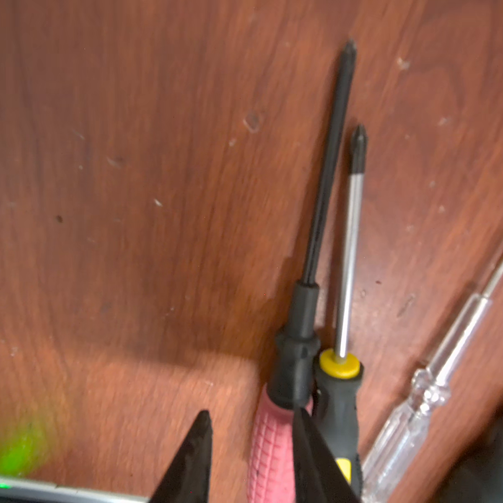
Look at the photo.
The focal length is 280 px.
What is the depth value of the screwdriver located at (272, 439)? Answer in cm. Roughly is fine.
10 centimeters
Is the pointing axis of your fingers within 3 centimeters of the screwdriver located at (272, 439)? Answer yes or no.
yes
